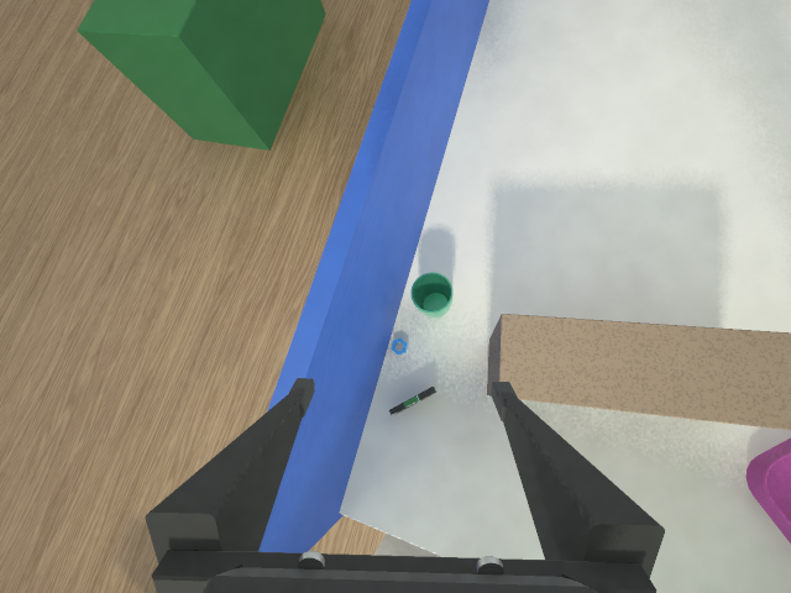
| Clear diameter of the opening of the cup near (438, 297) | 46 millimeters |
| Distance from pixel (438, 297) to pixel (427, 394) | 131 millimeters |
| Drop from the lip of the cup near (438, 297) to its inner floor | 63 millimeters |
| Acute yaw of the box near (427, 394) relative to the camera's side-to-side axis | 27° |
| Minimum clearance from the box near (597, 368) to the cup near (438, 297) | 58 millimeters |
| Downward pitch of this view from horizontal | 72° |
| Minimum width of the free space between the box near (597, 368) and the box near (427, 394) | 62 millimeters |
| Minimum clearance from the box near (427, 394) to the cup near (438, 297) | 84 millimeters |
